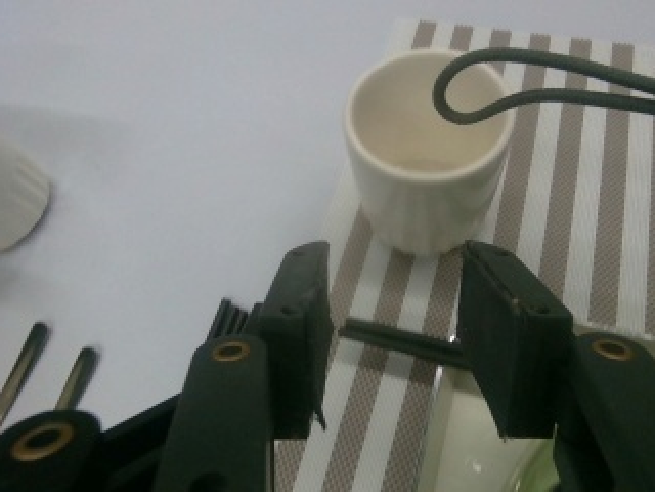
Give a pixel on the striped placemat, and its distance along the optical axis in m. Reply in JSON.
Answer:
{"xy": [629, 224], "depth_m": 0.197}

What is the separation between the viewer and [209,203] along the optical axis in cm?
24.4

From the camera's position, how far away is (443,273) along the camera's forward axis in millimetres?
204

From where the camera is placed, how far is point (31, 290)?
24.0 centimetres

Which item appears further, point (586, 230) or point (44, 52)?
point (44, 52)

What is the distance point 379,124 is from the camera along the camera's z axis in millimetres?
191

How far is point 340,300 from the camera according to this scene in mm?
207

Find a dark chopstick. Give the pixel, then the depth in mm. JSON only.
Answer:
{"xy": [404, 343], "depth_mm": 170}

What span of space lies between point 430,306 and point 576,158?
10.8 centimetres

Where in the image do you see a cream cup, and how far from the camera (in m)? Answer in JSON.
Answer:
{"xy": [428, 148], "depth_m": 0.212}

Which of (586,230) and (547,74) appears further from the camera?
(547,74)

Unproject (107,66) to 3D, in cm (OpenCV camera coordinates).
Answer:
(-14.7, -12.0, 30.7)

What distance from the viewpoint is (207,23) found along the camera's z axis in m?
0.309

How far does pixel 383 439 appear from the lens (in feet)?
0.586

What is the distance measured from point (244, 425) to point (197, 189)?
21.0 cm

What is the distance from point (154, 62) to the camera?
0.987ft

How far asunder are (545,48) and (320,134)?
0.140 m

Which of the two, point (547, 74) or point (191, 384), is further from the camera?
point (547, 74)

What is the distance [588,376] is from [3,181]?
26.5 centimetres

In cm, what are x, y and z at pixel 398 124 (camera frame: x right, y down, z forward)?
(3.2, -5.5, 19.8)
